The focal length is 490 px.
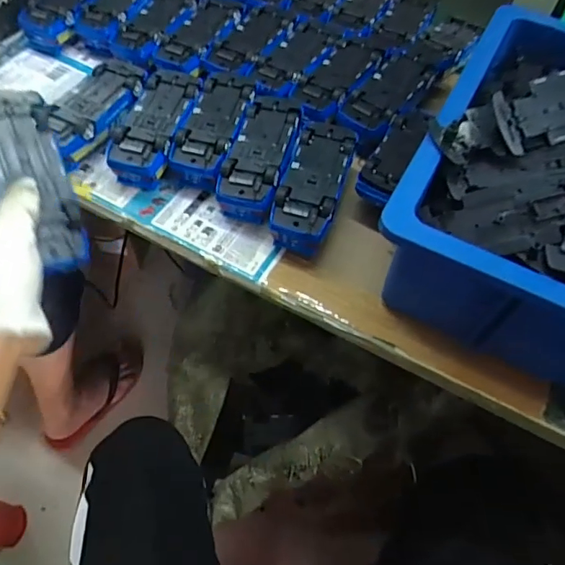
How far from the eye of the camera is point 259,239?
1.435 feet

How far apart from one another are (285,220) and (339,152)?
0.093 meters

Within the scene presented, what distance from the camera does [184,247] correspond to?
437 mm

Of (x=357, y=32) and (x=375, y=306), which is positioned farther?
(x=357, y=32)

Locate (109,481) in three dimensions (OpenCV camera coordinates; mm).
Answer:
(-183, 209, 519)

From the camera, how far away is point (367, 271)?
42.7cm

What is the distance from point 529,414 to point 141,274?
108.6 cm

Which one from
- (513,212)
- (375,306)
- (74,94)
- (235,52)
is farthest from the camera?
(235,52)

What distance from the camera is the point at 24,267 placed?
0.985 feet

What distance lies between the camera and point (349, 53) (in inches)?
20.77

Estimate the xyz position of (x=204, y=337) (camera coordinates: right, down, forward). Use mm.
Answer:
(-105, 74, 662)

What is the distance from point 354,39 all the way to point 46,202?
37.8 cm

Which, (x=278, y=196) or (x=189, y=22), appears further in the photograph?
(x=189, y=22)

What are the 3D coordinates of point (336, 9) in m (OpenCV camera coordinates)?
(0.064, -0.323, 0.582)

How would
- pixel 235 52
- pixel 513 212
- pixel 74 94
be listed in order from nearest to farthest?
pixel 513 212
pixel 74 94
pixel 235 52

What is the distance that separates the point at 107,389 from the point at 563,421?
0.908 metres

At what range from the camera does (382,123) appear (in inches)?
18.85

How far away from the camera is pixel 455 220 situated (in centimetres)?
34.4

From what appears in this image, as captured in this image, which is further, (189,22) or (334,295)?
(189,22)

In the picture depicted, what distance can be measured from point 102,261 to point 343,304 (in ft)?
2.911

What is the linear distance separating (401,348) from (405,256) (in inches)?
3.32

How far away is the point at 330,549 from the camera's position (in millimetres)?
850

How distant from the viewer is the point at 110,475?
520 mm
